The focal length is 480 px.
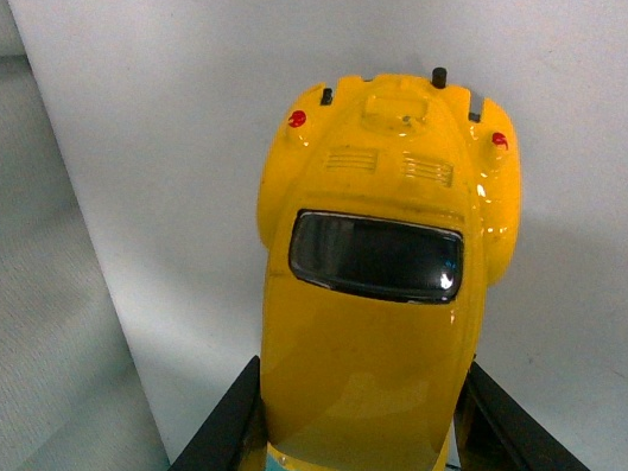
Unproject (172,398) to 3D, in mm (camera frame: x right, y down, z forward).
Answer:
(-59, 68, 193)

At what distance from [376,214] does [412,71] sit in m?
0.030

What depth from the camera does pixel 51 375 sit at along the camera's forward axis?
0.170 metres

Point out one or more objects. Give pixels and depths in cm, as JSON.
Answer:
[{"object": "yellow beetle toy", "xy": [374, 360], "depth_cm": 7.4}]

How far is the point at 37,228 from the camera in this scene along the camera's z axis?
0.523 ft

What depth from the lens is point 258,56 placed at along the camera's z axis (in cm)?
10.0

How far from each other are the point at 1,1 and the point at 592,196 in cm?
15.4

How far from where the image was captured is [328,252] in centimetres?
7.3

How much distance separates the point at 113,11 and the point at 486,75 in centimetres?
8.9

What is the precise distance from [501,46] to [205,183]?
3.08 inches

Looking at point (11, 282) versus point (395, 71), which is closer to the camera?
point (395, 71)

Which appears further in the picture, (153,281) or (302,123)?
(153,281)

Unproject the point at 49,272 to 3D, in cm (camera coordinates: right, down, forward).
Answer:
(-9.4, 1.3, 16.5)

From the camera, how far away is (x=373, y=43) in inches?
3.41

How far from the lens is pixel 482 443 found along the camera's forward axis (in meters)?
0.077

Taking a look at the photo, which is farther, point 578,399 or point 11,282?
point 11,282

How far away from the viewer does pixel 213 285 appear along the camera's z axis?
0.145m

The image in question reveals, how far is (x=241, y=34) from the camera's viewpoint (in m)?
0.100
